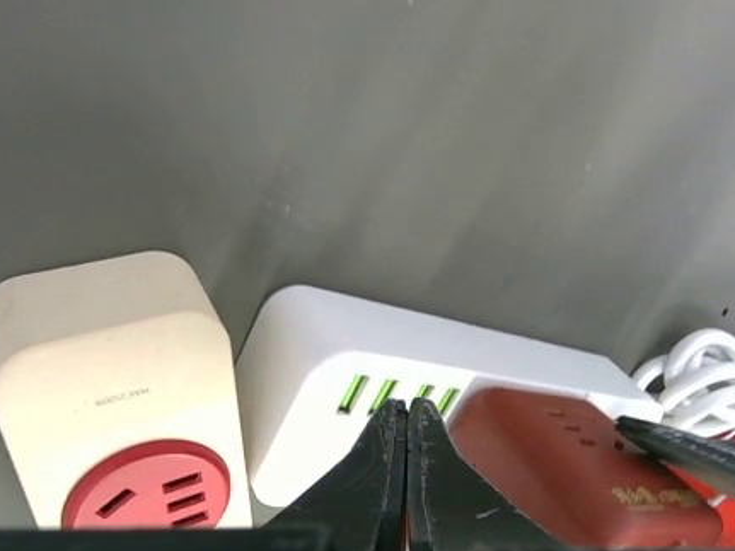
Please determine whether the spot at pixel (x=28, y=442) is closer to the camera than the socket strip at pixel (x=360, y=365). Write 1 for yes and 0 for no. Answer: 1
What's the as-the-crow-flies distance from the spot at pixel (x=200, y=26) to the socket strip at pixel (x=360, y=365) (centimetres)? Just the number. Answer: 7.9
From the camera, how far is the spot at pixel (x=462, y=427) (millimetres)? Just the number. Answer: 175
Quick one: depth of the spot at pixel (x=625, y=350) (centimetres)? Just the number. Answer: 26.2
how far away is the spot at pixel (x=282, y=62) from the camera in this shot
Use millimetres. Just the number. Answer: 147
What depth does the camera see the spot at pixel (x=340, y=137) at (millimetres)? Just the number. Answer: 162
